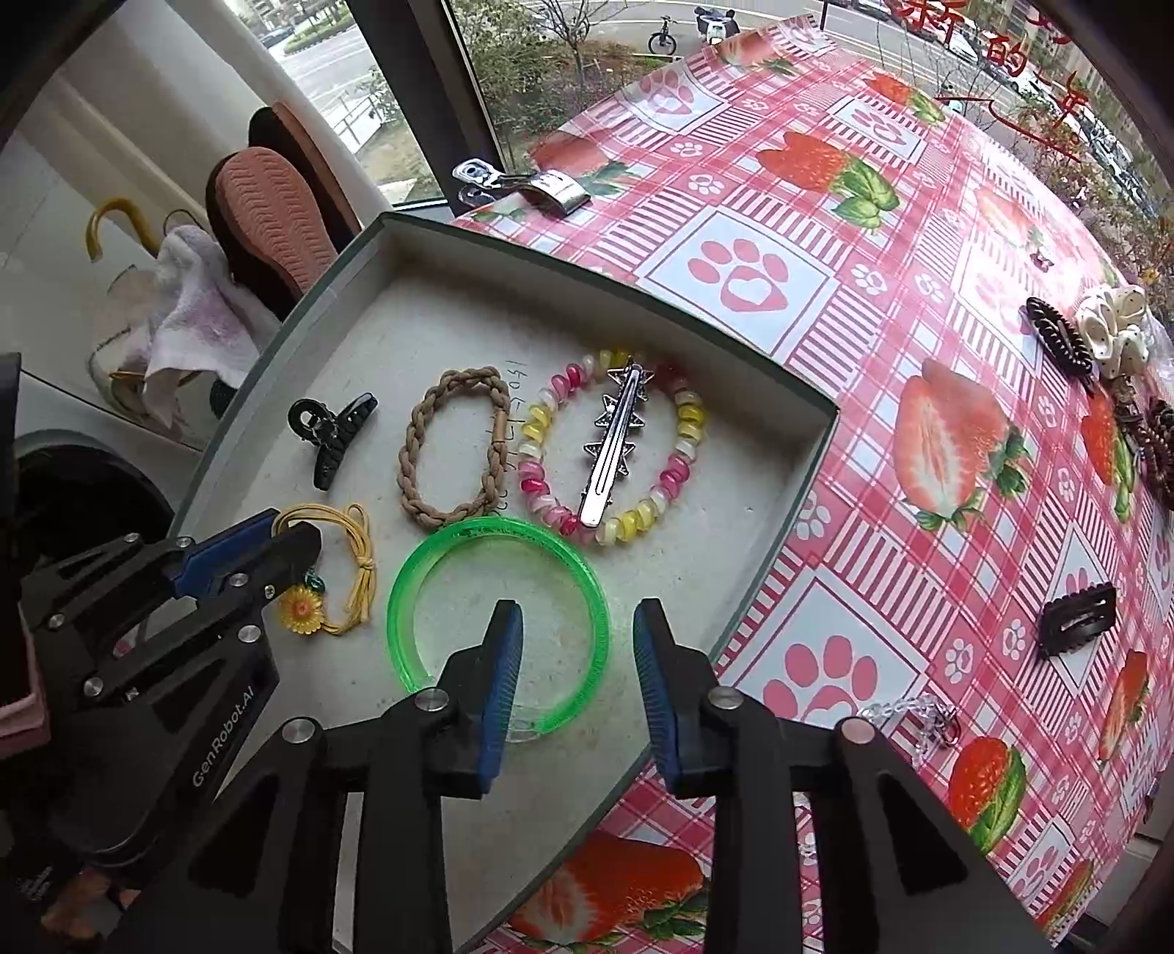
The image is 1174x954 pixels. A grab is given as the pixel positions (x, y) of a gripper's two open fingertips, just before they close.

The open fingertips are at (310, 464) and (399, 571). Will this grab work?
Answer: No

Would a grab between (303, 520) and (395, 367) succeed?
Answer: No

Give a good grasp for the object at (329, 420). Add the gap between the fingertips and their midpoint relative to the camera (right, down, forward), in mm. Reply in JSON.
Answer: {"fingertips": [[305, 415], [365, 454]], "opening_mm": 44, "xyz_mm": [-104, -29, 172]}

